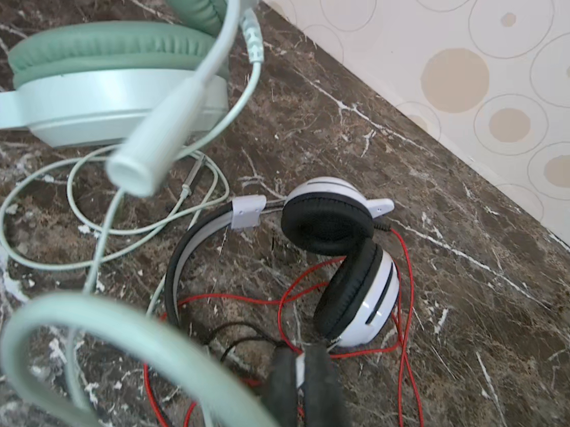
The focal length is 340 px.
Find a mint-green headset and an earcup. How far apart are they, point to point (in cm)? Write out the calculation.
Mint-green headset: pixel (113, 81), depth ~ 12.9 cm
Earcup: pixel (109, 45), depth ~ 13.0 cm
Gap across the image ~ 1.3 cm
Depth gap = 13.0 - 12.9 = 0.1 cm
Total distance = sqrt(gap across the image**2 + depth gap**2) = sqrt(1.3**2 + 0.1**2) = 1.3 cm
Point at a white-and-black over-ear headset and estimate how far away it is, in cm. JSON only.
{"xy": [326, 213], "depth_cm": 33.6}
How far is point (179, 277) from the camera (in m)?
0.341
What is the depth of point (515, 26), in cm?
48.7
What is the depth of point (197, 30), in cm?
14.9
